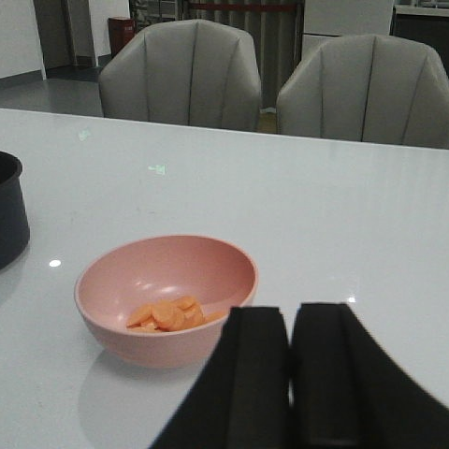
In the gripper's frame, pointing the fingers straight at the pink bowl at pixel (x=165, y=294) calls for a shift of 0.106m left and 0.139m down.
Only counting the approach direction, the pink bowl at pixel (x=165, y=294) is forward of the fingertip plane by 0.259m.
